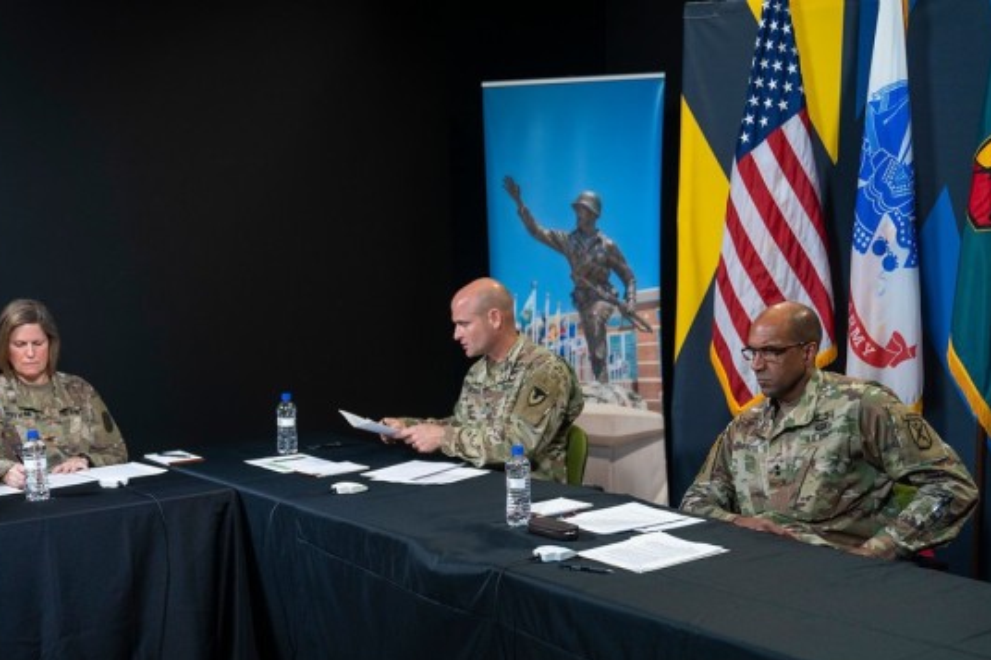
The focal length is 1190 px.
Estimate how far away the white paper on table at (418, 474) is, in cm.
369.9
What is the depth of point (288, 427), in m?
4.199
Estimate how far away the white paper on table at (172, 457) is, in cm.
409.8
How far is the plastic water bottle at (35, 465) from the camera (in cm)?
341.0
